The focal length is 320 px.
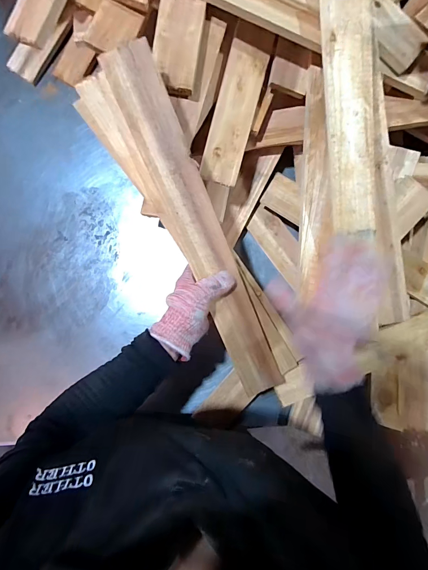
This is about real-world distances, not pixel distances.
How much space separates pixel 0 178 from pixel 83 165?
0.564ft

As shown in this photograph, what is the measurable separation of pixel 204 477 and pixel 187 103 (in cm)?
44.5

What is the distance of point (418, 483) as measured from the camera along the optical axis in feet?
4.11

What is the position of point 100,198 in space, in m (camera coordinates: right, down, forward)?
(-0.226, -0.172, 0.629)

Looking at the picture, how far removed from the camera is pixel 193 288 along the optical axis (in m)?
0.42

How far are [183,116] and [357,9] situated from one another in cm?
25.4

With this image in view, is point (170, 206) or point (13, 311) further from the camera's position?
point (13, 311)

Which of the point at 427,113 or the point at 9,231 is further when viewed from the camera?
the point at 9,231

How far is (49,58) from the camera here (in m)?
0.63

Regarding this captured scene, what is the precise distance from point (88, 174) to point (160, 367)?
17.24 inches

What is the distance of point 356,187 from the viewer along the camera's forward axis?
17.89 inches

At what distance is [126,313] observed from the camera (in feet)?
2.03

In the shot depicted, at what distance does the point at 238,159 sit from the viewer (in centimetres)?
49.5

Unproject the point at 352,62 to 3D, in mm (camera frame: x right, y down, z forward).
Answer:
(182, -292, 415)

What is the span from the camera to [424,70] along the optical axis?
1.560 feet

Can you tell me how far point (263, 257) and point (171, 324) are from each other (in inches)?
10.77

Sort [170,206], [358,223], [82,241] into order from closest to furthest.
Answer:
1. [170,206]
2. [358,223]
3. [82,241]

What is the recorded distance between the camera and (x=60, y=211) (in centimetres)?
62.8

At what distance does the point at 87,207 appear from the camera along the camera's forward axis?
629mm

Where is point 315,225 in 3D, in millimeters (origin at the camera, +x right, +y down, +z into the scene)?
(161, -94, 497)

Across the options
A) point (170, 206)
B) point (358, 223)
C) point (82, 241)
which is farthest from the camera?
point (82, 241)

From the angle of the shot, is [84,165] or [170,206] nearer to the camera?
[170,206]

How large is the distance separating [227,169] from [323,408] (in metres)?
0.37
